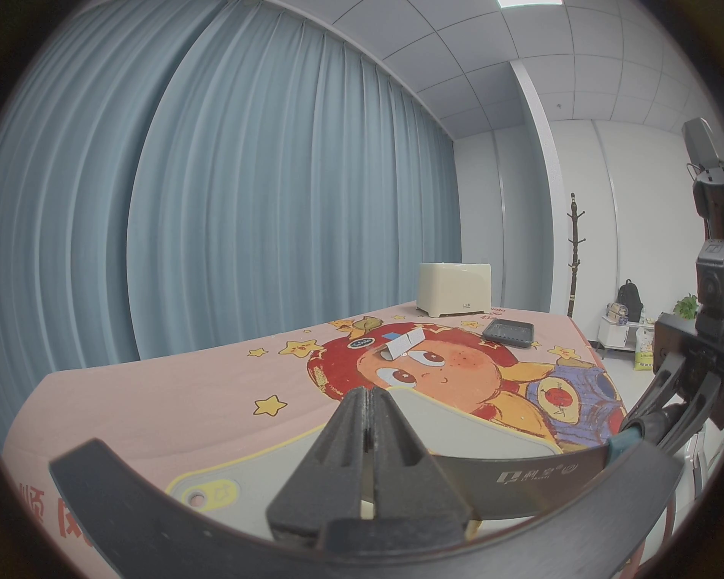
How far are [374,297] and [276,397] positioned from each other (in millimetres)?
1200

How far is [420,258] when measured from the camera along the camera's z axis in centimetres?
180.4

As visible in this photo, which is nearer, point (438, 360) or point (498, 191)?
point (438, 360)

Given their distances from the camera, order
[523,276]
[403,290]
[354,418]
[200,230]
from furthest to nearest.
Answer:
[523,276] > [403,290] > [200,230] > [354,418]

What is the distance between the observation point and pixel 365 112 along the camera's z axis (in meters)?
1.186

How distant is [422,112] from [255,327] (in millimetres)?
2710

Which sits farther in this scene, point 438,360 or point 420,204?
point 420,204

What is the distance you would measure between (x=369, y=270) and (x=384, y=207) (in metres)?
0.502

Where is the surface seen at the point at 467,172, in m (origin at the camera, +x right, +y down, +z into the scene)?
(1.510, -1.676, 2.359)

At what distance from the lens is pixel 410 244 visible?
5.463 feet

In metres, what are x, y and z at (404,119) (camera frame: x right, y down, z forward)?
(0.417, -1.663, 1.529)

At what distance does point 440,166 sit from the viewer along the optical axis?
6.794 ft

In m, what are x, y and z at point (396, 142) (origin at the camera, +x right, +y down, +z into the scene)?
(0.297, -1.279, 1.449)

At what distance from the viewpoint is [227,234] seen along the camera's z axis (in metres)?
0.705

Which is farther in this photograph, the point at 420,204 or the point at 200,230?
the point at 420,204

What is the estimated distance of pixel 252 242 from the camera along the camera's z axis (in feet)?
2.608

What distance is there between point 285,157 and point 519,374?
1.180m

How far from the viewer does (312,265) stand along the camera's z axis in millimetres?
999

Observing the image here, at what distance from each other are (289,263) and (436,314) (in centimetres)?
71.5

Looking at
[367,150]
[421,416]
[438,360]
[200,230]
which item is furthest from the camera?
[367,150]

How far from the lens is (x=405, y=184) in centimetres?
157.1

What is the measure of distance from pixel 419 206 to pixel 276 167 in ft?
4.421

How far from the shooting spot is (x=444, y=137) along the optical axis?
2171 millimetres
